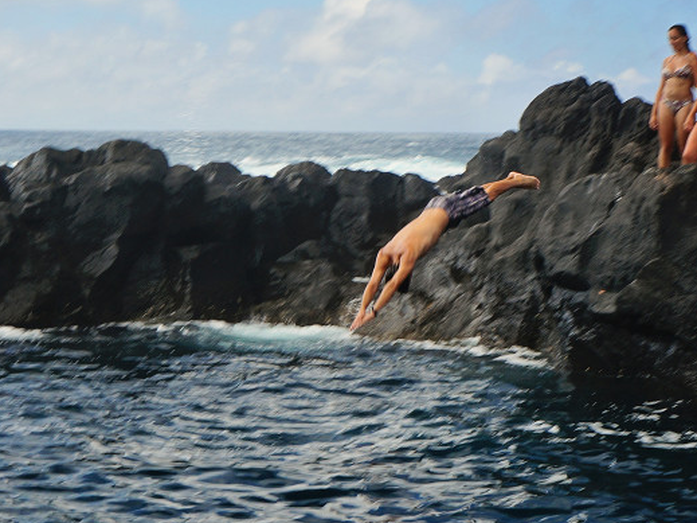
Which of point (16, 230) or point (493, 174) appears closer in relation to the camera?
point (16, 230)

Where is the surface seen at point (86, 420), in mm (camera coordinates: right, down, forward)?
(-3434, 2083, 13232)

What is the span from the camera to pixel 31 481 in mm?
10457

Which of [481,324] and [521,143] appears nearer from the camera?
[481,324]

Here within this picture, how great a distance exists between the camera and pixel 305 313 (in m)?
22.3

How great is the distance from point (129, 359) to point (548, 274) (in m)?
7.27

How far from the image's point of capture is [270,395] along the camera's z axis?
15049 mm

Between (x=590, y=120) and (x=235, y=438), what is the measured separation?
13299 millimetres

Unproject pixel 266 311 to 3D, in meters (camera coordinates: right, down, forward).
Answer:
(-1.84, 1.11, 22.81)

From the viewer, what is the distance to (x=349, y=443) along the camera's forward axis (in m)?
12.4

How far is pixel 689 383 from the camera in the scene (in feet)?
49.1

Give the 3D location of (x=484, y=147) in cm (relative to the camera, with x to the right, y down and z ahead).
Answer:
(345, -293, 2654)

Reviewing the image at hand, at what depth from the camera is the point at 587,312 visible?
1565 cm

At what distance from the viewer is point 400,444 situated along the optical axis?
12419 mm

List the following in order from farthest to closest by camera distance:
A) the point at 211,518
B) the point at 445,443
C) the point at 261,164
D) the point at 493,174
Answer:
1. the point at 261,164
2. the point at 493,174
3. the point at 445,443
4. the point at 211,518

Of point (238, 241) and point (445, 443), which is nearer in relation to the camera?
point (445, 443)

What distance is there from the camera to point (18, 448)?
1174 centimetres

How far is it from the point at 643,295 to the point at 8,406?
29.6 feet

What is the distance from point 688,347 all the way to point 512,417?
297 centimetres

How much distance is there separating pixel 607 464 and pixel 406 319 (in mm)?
8923

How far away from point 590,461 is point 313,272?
1206 cm

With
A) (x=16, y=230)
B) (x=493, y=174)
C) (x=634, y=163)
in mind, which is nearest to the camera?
(x=634, y=163)

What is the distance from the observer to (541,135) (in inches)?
910
